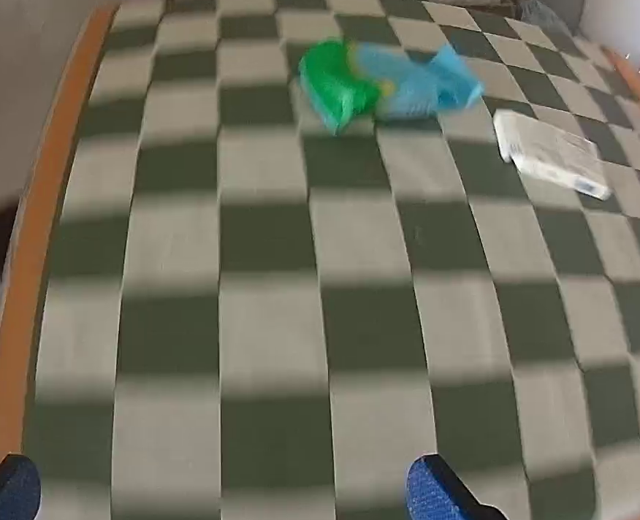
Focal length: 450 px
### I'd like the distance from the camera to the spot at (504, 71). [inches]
21 inches

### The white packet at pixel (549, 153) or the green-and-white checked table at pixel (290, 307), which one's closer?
the green-and-white checked table

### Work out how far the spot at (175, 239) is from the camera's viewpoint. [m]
0.33 meters

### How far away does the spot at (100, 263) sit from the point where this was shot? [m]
0.31 meters

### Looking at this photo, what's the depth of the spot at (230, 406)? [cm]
27 centimeters

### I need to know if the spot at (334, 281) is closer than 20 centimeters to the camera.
no

